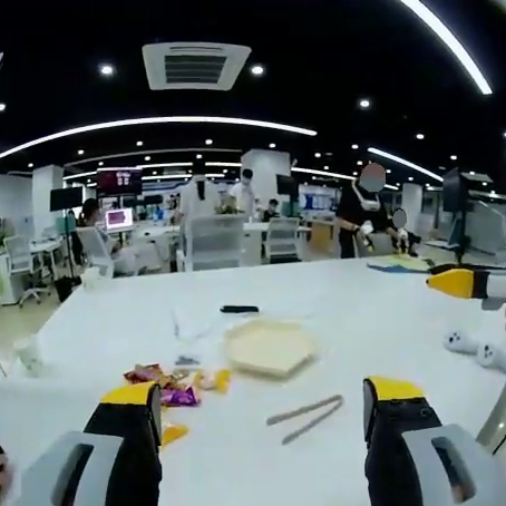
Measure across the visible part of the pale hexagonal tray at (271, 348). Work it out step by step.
True size ≈ 21.1 cm
Edges: (224, 341), (315, 354)
Size in the image = sqrt((315 - 224)^2 + (354 - 341)^2) = 92 px
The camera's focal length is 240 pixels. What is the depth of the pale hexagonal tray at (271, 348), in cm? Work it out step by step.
Distance from the camera = focal length * true size / size in the image = 240 * 21.1 / 92 = 55.0 cm
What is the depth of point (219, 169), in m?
5.238
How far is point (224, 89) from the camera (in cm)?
212.1
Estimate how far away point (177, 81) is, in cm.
180.8
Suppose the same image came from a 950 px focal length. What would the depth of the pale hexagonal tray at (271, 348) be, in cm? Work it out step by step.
Distance from the camera = focal length * true size / size in the image = 950 * 21.1 / 92 = 217.9 cm
